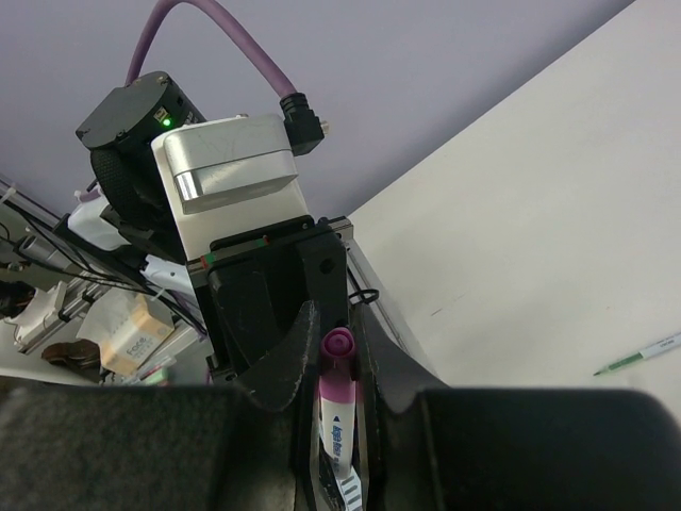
(1) Range to the surface at <9, 302>?
Solution: 110.4 centimeters.
(2) depth from camera for the surface at <584, 179>
Solution: 54.3 centimeters.
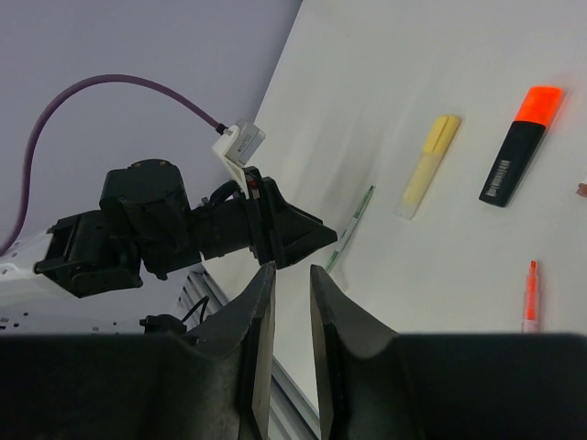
(3) Range to the surface at <335, 248>?
Solution: 47.0 centimeters.
(4) depth from camera for the surface at <103, 129>
Solution: 72.3 centimeters.
